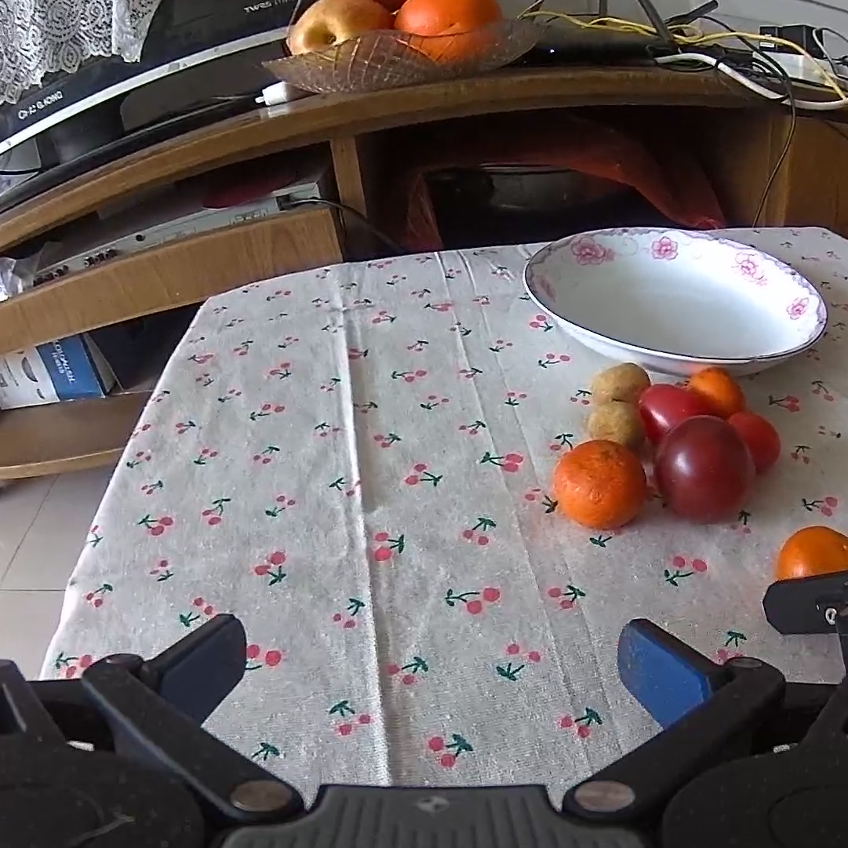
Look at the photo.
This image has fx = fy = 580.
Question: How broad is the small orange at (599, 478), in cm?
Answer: Around 3.5 cm

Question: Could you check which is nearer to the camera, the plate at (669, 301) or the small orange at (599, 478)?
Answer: The small orange

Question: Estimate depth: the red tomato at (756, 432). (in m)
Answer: Around 0.218 m

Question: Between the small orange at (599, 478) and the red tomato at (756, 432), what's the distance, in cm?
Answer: Around 8.1 cm

